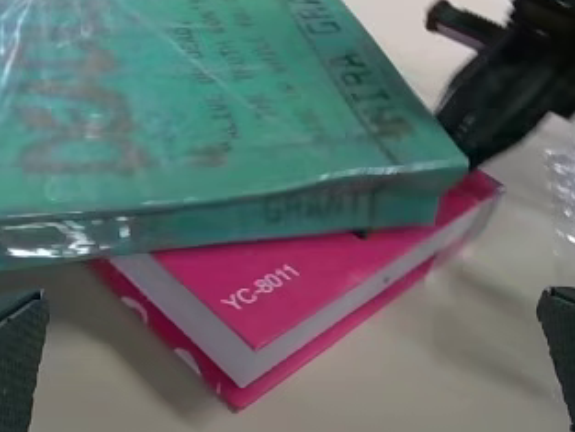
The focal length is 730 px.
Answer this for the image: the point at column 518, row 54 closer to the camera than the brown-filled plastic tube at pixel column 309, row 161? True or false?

no brown-filled plastic tube in this image

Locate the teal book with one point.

column 6, row 92

